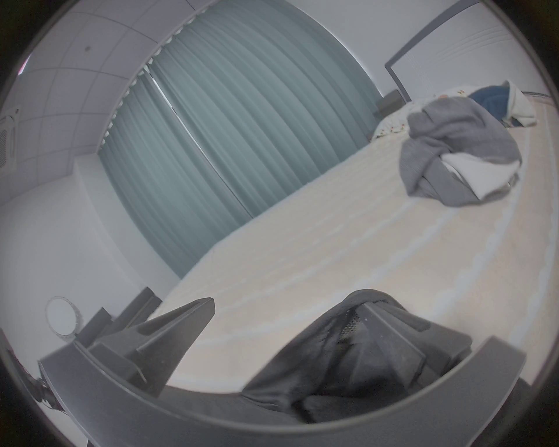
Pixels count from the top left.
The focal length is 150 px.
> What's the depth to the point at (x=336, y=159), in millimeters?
1229 millimeters.
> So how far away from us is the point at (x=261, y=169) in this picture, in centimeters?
132.4 centimeters.
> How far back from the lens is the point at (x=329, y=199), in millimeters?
489 millimeters.
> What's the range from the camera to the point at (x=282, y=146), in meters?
1.235 meters.
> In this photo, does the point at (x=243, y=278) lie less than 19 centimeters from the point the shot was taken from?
Nope.
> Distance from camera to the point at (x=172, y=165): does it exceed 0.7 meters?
Yep.
